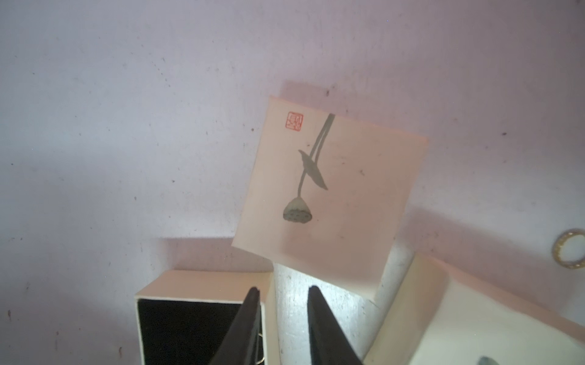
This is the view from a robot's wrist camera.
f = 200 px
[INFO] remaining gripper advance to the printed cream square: 36 millimetres
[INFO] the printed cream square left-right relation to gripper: Right
